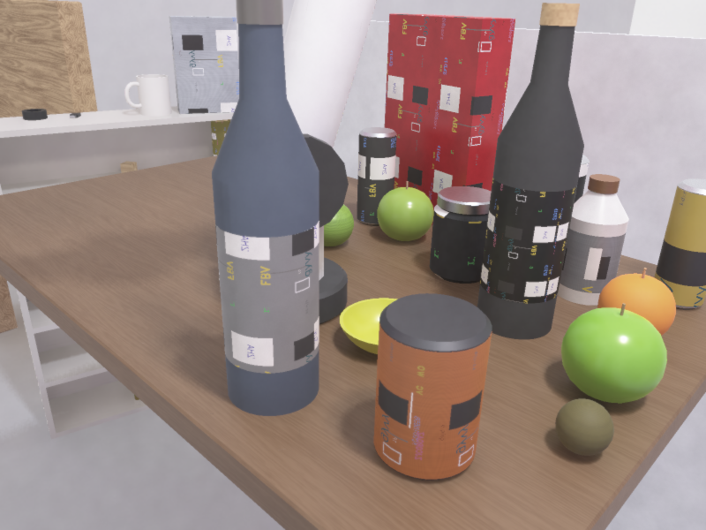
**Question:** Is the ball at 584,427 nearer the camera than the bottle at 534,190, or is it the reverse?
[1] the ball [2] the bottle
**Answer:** 1

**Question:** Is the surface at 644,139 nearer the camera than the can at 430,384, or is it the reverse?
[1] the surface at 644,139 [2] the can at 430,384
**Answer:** 2

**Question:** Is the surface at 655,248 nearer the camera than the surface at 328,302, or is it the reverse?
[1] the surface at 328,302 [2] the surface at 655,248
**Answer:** 1

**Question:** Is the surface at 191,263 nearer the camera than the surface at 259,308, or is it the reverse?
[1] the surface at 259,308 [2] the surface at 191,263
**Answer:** 1

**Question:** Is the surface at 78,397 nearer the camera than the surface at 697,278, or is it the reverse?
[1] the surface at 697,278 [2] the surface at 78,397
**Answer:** 1

